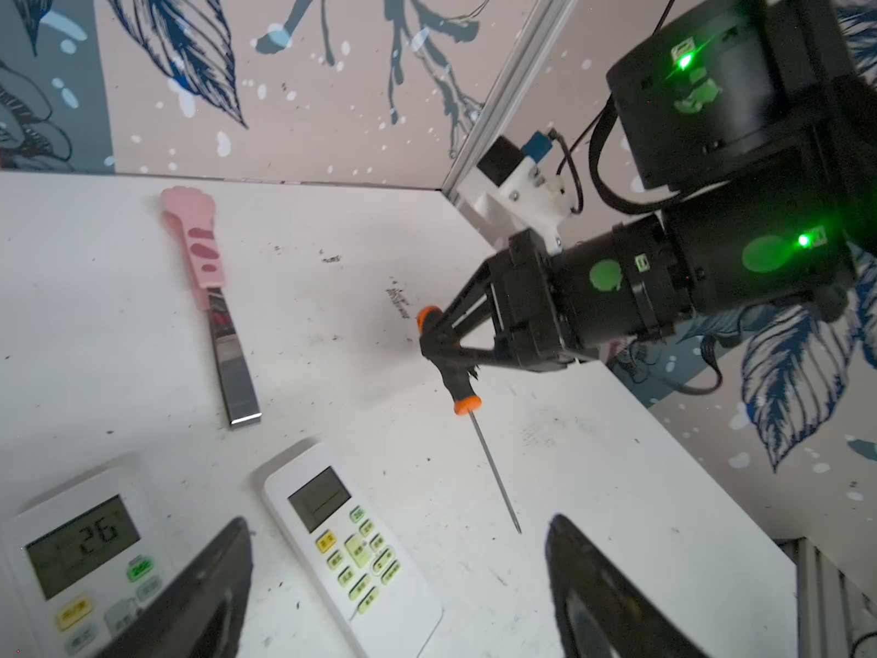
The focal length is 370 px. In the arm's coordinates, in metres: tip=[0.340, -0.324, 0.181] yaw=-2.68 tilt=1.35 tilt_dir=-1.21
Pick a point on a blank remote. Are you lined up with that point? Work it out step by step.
Blank remote: pixel (345, 541)
Going straight down, the gripper lands: below the image
Offset right in the image ≈ 0.033 m
Offset up in the image ≈ 0.054 m
Image right, in the arm's axes = (cos(yaw), sin(yaw)) = (cos(-2.68), sin(-2.68)) = (-0.895, -0.445)
Image up, in the arm's axes = (-sin(yaw), cos(yaw)) = (0.445, -0.895)
Move = offset right * image right + offset up * image up = 0.033 * (-0.895, -0.445) + 0.054 * (0.445, -0.895) = (-0.006, -0.063) m
New position = tip + move = (0.340, -0.324) + (-0.006, -0.063) = (0.334, -0.387) m
Distance to move = sqrt((-0.006)^2 + (-0.063)^2) = 0.063 m
Lined up (within 0.02 m)? 0.063 >= 0.02, so no
